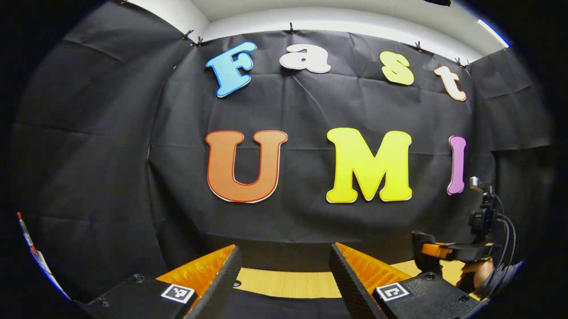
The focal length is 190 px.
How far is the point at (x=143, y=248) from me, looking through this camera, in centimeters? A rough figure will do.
48 cm
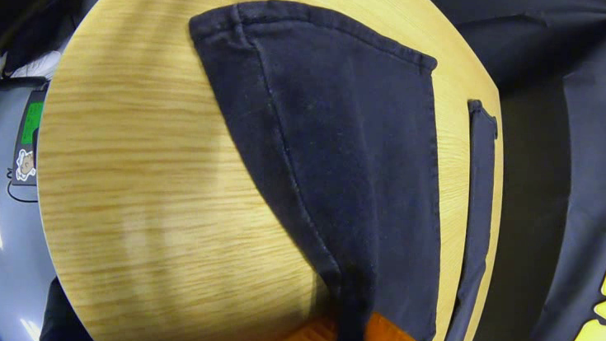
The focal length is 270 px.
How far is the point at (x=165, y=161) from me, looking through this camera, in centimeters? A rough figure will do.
7 cm
